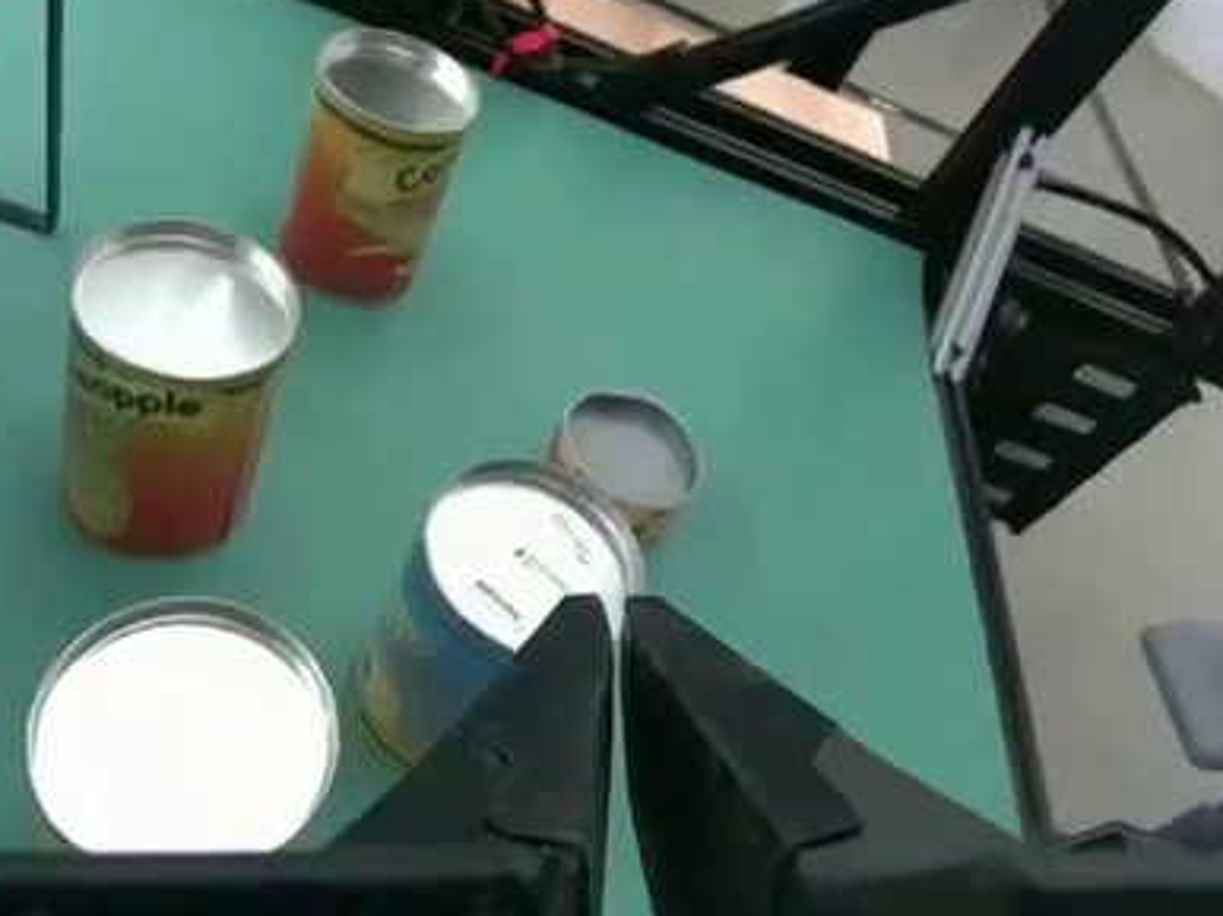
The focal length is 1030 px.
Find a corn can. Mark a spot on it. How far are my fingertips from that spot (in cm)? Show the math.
Where the fingertips would meet: pixel (617, 639), depth: about 11.0 cm
Corn can: pixel (375, 169), depth: about 41.2 cm
Forward = object depth - fingertip depth = 41.2 - 11.0 = 30.2 cm
Right of the fingertips: about -6.9 cm
Down from the fingertips: about -13.6 cm
Distance = sqrt(forward^2 + right^2 + down^2) = sqrt(30.2^2 + (-6.9)^2 + (-13.6)^2) = 33.8 cm
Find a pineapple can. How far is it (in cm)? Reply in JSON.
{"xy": [175, 388], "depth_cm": 29.0}
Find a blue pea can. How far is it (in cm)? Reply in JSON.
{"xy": [483, 594], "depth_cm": 28.4}
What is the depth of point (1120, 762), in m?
1.491
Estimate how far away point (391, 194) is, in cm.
42.3
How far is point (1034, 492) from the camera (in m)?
0.804
